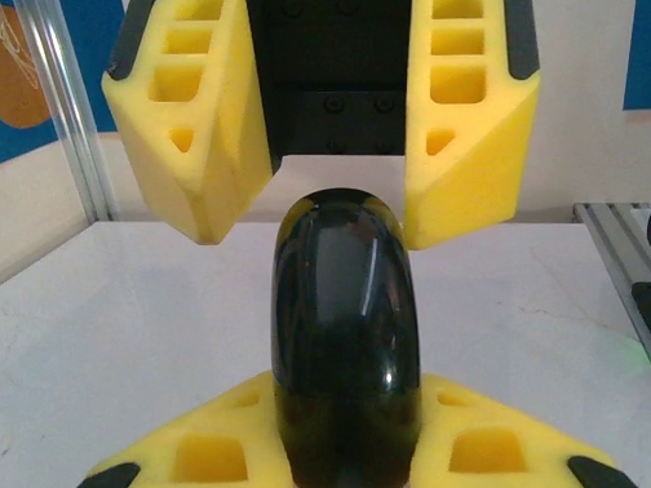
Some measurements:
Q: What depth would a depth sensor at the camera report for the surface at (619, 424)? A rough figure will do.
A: approx. 0.35 m
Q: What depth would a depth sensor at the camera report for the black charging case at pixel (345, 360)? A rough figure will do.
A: approx. 0.06 m
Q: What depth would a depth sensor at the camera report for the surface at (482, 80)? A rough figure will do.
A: approx. 0.10 m
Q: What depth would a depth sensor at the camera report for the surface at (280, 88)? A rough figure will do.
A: approx. 0.16 m
